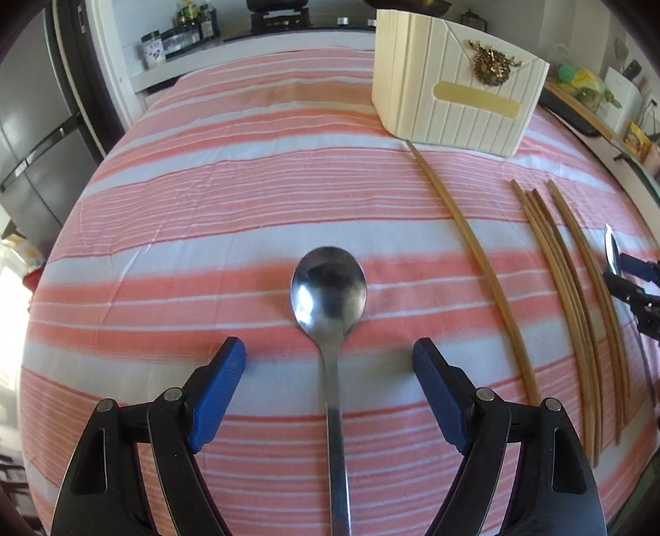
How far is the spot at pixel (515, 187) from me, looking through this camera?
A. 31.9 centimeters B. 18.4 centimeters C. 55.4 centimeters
B
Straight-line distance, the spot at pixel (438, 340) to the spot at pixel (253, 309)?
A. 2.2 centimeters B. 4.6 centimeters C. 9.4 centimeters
C
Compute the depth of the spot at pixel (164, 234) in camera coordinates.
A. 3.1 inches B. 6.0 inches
B
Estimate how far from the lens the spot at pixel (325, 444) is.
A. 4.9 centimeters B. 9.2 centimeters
B
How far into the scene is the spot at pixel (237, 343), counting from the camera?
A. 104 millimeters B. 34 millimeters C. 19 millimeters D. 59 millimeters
A
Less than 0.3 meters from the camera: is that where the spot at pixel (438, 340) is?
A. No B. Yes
B
